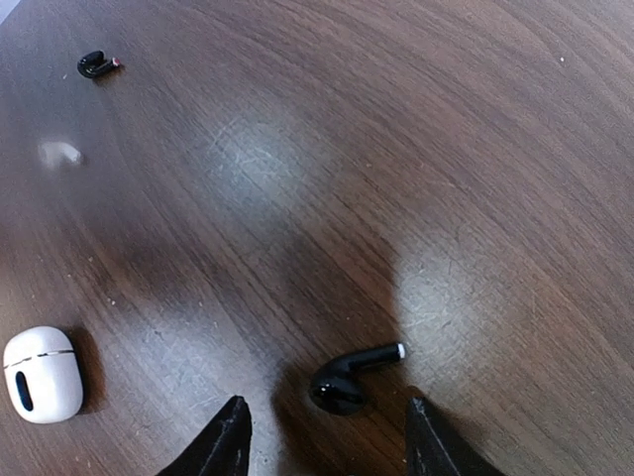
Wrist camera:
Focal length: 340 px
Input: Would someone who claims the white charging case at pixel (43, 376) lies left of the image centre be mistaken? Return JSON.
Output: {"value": "no"}
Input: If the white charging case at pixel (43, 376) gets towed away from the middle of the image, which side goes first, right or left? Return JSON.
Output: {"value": "left"}
